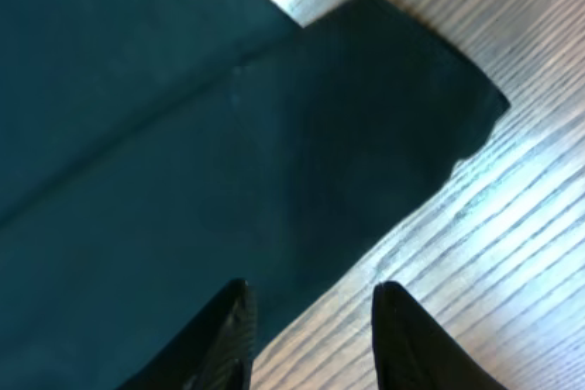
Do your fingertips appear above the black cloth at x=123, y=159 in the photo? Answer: no
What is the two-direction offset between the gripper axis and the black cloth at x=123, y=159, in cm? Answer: left 8.7; down 2.5
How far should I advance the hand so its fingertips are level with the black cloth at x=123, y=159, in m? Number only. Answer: 0.113
